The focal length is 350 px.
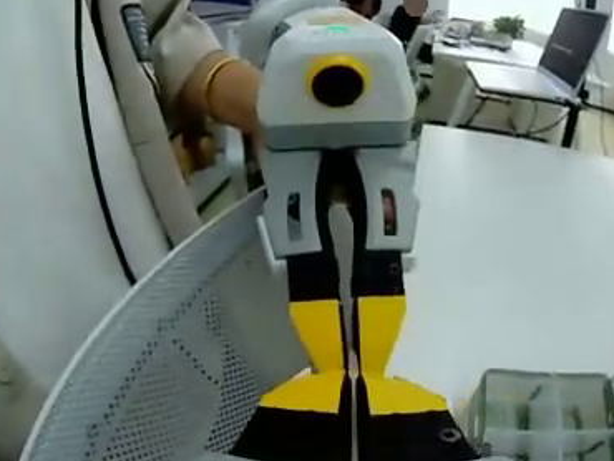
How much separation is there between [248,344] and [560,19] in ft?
3.78

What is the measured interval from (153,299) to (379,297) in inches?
4.77

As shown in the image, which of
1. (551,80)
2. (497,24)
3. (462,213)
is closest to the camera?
(462,213)

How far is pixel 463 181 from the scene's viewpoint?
526 mm

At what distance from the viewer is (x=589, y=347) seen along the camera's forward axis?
25.2cm

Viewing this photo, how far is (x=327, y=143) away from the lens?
173mm

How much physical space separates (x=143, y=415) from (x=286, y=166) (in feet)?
0.51

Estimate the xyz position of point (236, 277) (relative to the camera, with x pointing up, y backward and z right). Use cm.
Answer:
(-3.1, -22.7, -4.7)

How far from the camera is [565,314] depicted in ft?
0.96

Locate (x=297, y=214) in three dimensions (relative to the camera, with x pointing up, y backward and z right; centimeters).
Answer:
(0.7, -16.3, -0.4)

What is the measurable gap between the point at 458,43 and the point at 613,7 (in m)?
3.08

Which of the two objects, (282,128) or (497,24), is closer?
(282,128)

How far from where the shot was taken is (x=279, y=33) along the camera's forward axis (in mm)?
147

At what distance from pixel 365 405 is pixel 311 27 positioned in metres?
0.14

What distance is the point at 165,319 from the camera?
182mm

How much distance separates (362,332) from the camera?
0.13m

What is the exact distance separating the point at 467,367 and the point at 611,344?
6.78 inches

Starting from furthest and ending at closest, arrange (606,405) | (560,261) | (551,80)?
(551,80)
(560,261)
(606,405)

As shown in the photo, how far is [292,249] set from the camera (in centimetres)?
15.5

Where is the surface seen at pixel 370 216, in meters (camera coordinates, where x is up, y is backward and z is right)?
(0.006, -0.160, 0.029)

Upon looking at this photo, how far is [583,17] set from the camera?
558mm

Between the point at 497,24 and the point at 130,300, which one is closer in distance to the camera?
the point at 130,300

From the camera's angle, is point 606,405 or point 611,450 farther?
point 606,405
